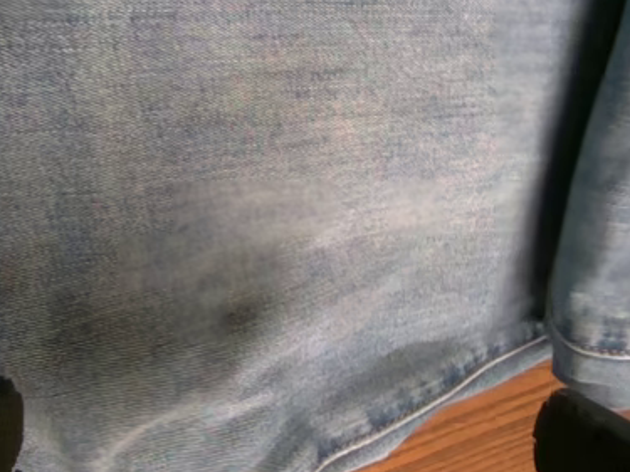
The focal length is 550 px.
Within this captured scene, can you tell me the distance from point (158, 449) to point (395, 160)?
0.422 feet

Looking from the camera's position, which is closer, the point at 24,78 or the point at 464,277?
the point at 24,78

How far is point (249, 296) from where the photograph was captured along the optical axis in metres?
0.173

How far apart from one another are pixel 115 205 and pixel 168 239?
0.018 metres

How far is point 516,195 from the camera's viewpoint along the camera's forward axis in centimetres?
20.9

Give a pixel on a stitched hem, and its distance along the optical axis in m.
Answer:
(609, 353), 0.227 m

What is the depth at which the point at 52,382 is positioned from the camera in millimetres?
156

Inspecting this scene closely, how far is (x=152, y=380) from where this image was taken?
172 millimetres

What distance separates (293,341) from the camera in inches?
7.54

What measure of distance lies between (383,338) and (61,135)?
0.139 meters

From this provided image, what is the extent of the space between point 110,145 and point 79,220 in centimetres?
2.2

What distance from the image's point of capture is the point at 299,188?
0.164m

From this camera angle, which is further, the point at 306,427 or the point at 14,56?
the point at 306,427

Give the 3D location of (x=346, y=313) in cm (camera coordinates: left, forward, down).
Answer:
(-1.1, 19.7, 2.7)

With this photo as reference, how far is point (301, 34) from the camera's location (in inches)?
5.61

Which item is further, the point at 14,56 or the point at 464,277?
the point at 464,277

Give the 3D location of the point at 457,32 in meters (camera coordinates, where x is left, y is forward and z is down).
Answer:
(-0.043, 0.164, -0.061)

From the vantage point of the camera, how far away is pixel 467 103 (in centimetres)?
17.8
